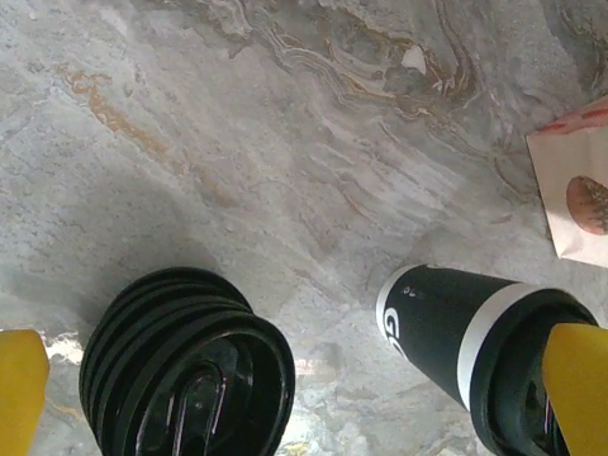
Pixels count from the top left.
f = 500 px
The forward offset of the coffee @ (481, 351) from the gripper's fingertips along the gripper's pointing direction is 11.4 cm.
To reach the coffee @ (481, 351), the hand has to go right.
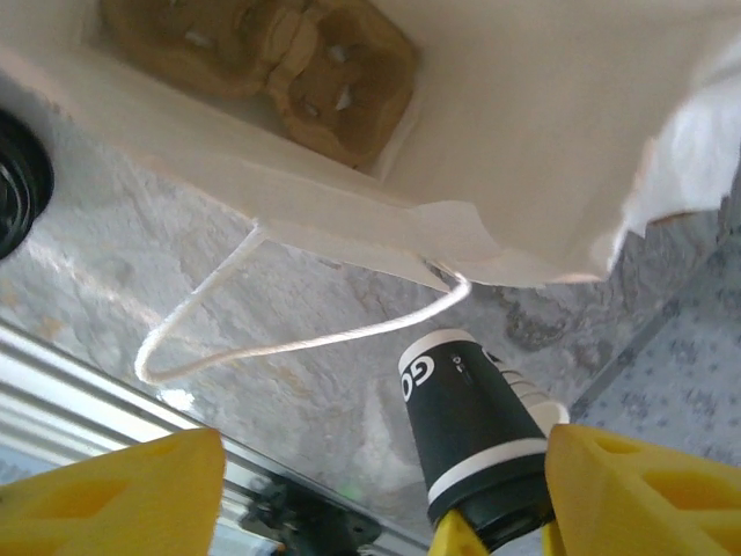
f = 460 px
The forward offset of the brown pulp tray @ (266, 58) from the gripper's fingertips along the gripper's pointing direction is 26.4 cm.
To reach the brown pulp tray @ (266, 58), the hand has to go left.
